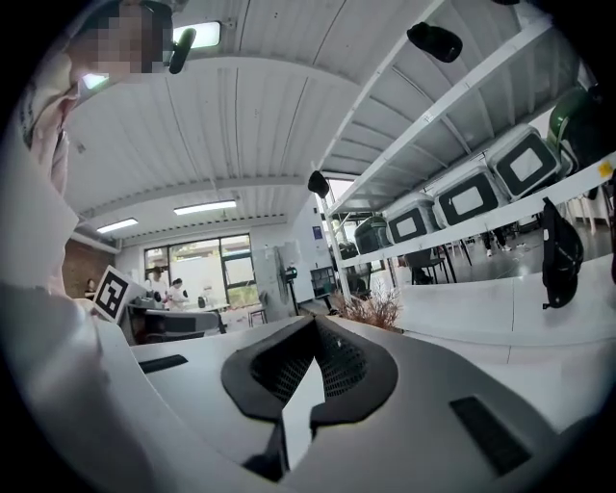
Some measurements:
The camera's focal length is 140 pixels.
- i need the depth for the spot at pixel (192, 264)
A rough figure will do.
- ~11 feet
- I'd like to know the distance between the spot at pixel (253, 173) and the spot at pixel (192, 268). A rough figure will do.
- ~11 feet
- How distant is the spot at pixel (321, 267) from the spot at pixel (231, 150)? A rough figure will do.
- ~12 feet
